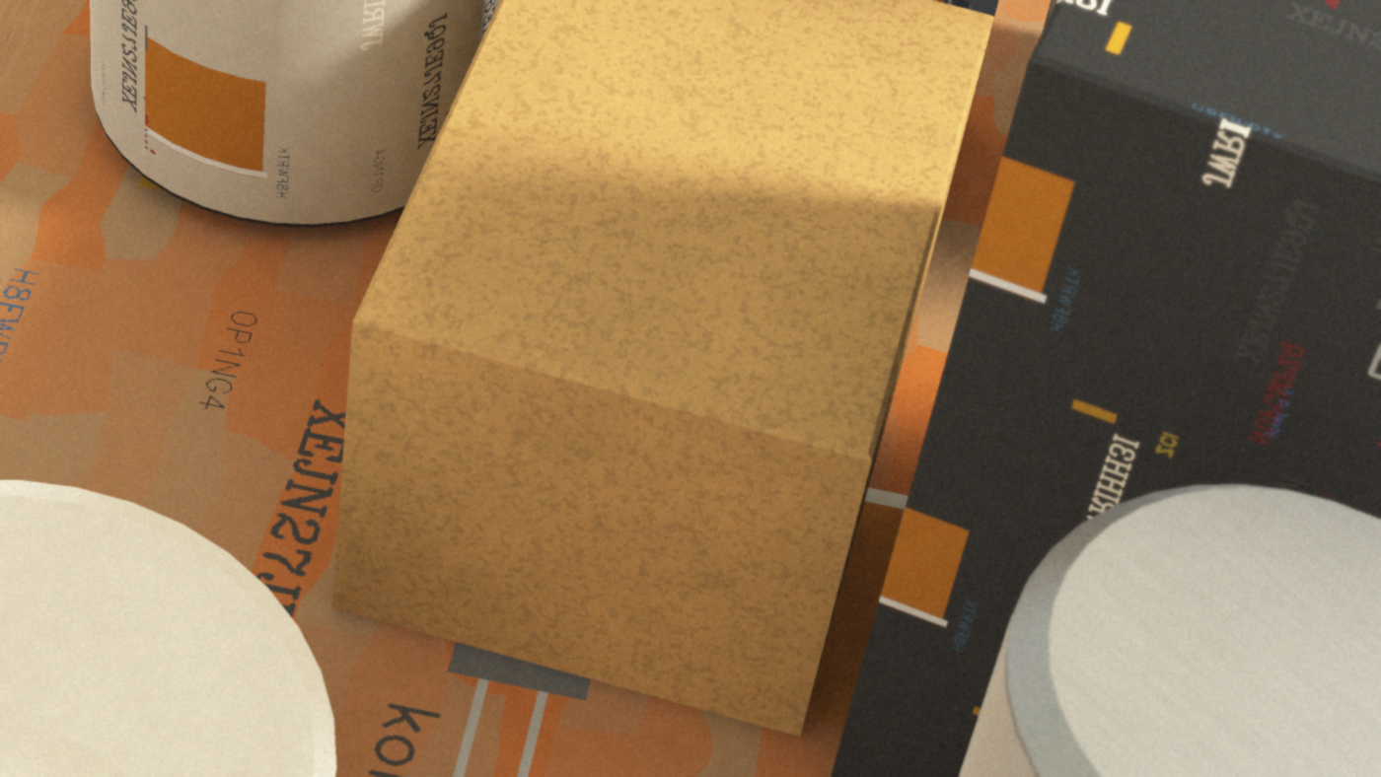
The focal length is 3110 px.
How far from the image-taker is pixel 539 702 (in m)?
0.490

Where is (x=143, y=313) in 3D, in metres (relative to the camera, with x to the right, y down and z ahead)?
(-0.094, -0.013, 0.536)

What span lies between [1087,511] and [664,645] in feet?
0.283

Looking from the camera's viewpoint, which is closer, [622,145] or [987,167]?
[622,145]

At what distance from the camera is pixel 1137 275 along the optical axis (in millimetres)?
393

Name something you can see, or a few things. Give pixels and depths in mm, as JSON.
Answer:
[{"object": "box", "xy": [651, 336], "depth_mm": 454}]

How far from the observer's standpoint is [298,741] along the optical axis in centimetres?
44.6

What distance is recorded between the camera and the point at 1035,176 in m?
0.388

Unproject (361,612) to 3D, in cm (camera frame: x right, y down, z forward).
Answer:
(-5.3, 3.6, 49.6)

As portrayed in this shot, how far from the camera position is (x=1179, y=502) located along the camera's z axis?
0.370 meters

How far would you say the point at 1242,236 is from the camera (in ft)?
1.256

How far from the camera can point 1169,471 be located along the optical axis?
0.414m

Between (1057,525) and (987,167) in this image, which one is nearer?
(1057,525)

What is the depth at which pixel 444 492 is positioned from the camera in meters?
0.471

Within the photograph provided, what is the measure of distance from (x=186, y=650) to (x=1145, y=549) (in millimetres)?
165

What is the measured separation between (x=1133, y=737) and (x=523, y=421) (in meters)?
0.137

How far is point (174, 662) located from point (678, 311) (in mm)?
93

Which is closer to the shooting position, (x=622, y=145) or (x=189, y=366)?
(x=622, y=145)
